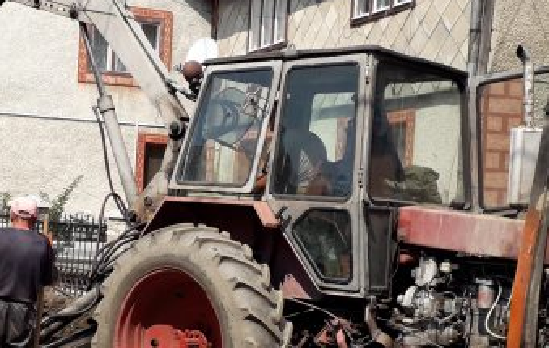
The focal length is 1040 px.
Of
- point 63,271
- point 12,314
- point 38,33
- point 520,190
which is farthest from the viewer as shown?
point 38,33

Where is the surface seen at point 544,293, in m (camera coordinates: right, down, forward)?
(1.33, 0.60, 5.29)

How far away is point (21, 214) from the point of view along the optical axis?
6.32 m

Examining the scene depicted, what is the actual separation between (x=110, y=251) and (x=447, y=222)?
2.76 m

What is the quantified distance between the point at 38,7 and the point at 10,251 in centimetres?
265

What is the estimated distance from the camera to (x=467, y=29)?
11696 mm

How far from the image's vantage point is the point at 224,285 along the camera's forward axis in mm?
5724

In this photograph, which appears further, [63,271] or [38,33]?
[38,33]

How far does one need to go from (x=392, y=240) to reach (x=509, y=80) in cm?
130

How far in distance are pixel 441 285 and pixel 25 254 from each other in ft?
7.98

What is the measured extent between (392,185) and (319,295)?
0.75 meters

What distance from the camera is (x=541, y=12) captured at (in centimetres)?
1175

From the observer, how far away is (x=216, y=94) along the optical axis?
21.8 ft

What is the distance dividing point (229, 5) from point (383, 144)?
13.0m

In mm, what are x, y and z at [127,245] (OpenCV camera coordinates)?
(-1023, 494, 7180)

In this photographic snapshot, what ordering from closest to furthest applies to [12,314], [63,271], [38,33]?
[12,314] → [63,271] → [38,33]

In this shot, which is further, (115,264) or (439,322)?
(115,264)

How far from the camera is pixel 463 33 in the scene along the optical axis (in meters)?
11.8

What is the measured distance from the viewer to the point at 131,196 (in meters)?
7.74

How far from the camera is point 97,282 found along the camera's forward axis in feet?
24.7

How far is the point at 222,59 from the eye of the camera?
6.64 metres

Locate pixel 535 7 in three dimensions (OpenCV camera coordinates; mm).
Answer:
(2802, -1795, 11709)
